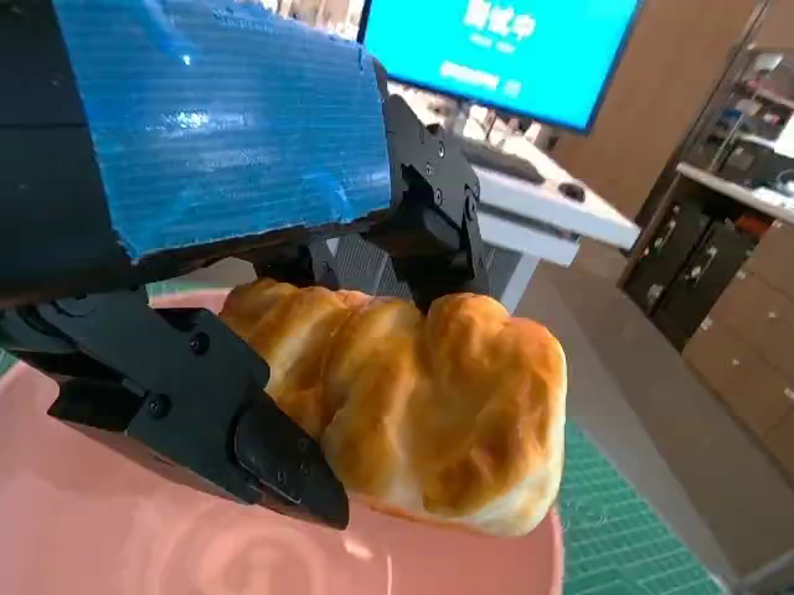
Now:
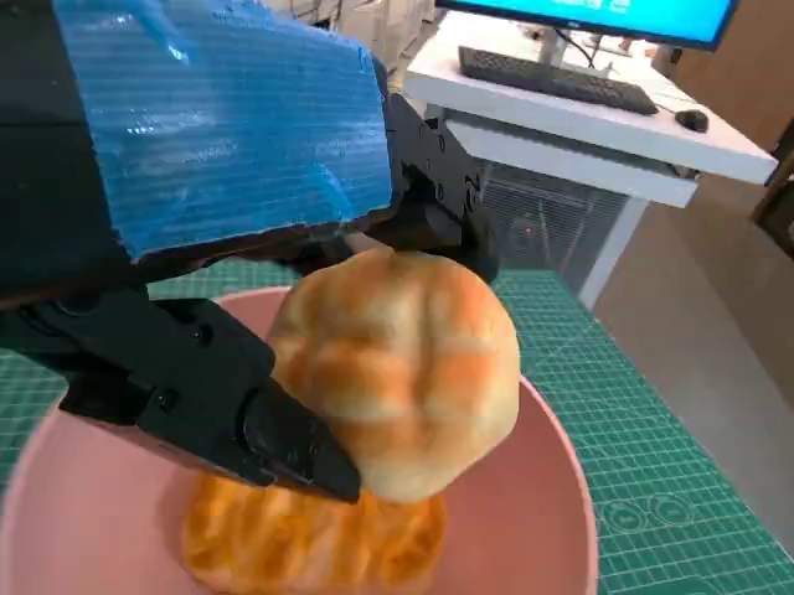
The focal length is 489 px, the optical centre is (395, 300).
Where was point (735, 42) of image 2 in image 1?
[597, 137]
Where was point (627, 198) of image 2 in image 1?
[520, 256]
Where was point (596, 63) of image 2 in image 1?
[491, 138]
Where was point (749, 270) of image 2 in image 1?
[619, 329]
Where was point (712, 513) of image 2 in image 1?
[619, 513]
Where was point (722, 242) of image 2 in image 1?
[596, 303]
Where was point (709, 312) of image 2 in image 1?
[588, 365]
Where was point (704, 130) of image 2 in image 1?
[582, 199]
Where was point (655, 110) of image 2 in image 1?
[542, 180]
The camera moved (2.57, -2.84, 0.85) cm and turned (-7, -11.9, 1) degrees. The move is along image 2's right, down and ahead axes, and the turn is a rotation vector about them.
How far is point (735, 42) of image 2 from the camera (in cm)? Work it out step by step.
In image 1: (597, 137)
Lens distortion: small
Without the rotation = (597, 137) rotated by (7, 11.9, -1) degrees = (741, 37)
Disparity in x = 741 - 735 = 6 px, too small to triangulate
Depth ≈ 264.4 cm
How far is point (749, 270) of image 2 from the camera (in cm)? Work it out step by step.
In image 1: (619, 329)
Lens distortion: small
Without the rotation = (619, 329) rotated by (7, 11.9, -1) degrees = (757, 263)
Disparity in x = 757 - 749 = 8 px, too small to triangulate
Depth ≈ 216.5 cm
